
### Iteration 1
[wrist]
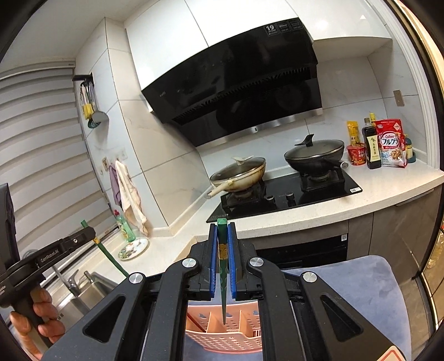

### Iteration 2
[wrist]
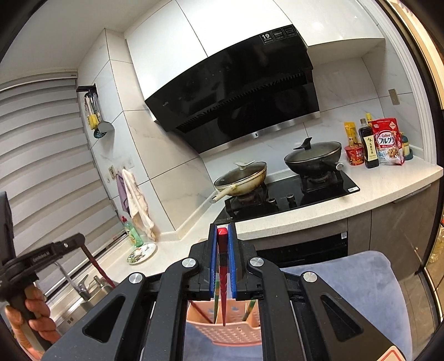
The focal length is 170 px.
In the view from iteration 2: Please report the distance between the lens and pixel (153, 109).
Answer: 874 millimeters from the camera.
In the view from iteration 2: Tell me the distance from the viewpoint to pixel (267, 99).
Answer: About 870 millimeters.
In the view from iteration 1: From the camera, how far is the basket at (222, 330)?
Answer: 277 millimeters.
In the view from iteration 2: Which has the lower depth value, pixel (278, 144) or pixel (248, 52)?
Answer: That would be pixel (248, 52).
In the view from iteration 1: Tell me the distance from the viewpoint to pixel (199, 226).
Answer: Maybe 852 millimeters.
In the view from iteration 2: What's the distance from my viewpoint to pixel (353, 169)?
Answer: 772 millimeters or so.
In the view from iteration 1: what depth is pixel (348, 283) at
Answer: Looks like 307 millimeters.
